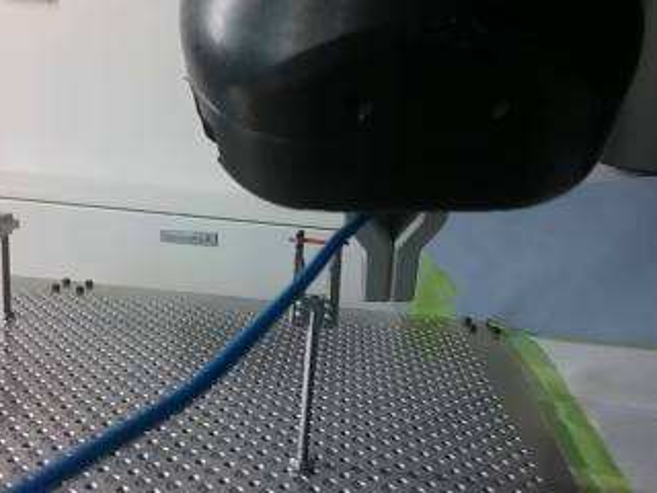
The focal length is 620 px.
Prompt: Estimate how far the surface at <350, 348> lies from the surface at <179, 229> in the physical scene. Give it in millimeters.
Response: around 707mm

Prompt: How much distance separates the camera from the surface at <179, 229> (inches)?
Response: around 50.6in

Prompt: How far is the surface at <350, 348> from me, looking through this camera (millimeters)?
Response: around 677mm

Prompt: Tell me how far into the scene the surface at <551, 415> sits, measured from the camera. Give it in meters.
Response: around 0.555m

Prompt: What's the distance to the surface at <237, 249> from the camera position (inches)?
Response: around 50.7in

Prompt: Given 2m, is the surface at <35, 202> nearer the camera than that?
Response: yes

